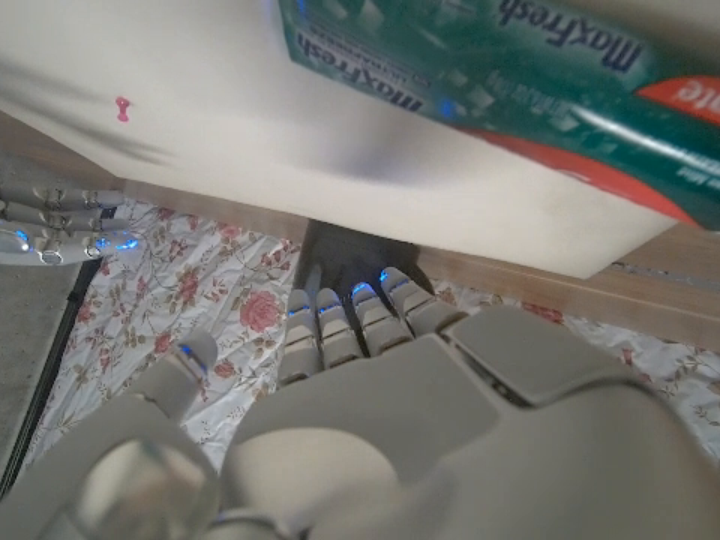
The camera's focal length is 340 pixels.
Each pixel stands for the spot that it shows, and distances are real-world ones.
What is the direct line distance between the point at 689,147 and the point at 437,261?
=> around 0.379 meters
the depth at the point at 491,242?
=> around 0.289 meters
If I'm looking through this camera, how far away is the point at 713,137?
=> around 0.089 meters
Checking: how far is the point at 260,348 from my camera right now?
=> around 0.644 meters
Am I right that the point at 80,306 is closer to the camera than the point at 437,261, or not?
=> no
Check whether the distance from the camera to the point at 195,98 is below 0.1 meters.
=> no
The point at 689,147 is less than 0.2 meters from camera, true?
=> yes
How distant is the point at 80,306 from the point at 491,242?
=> around 0.981 meters
